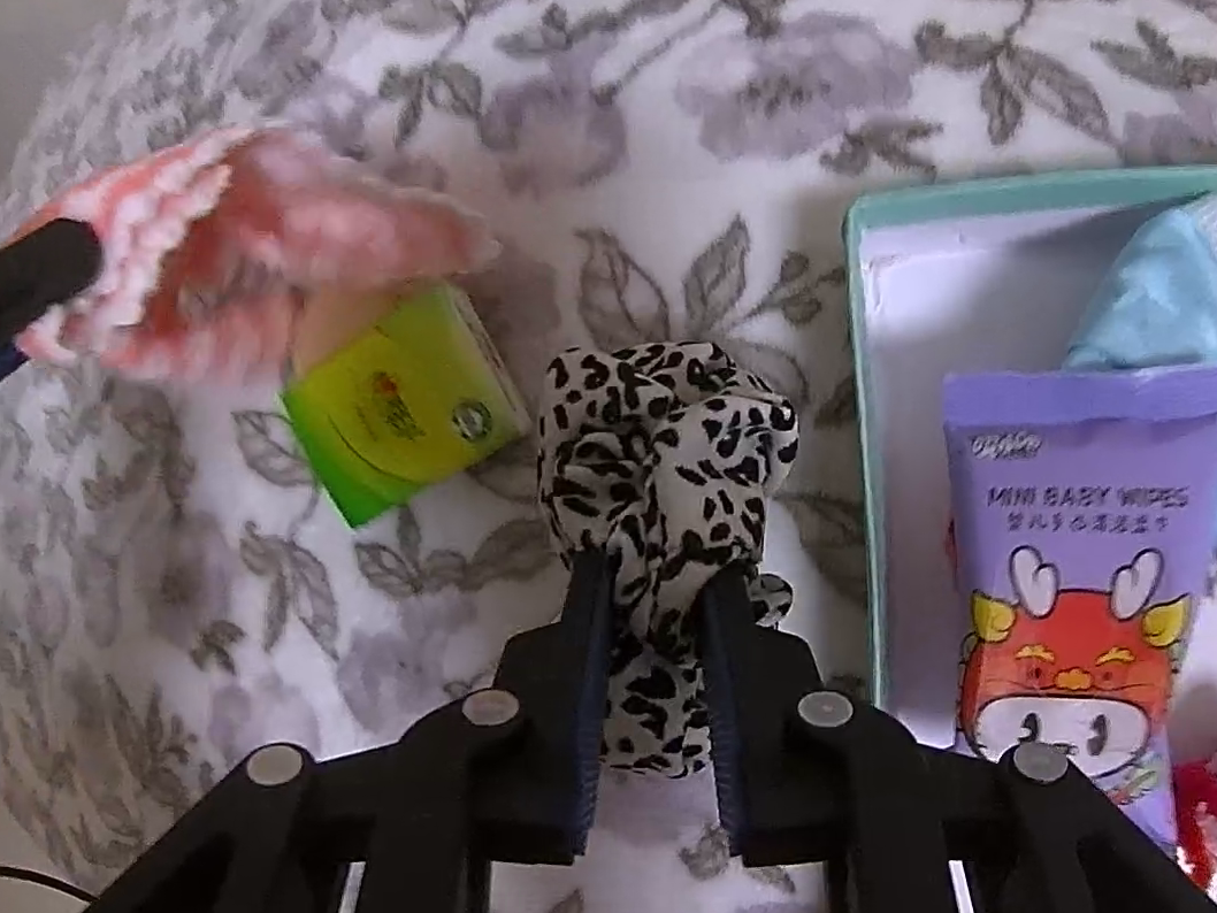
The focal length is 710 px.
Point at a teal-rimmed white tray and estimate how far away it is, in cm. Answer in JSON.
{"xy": [912, 439], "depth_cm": 16.2}
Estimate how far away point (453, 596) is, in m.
0.195
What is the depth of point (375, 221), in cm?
17.4
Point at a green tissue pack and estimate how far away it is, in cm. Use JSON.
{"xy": [403, 422], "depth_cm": 18.5}
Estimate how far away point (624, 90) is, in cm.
22.3
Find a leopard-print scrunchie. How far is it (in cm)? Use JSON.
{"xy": [661, 450], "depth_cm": 12.4}
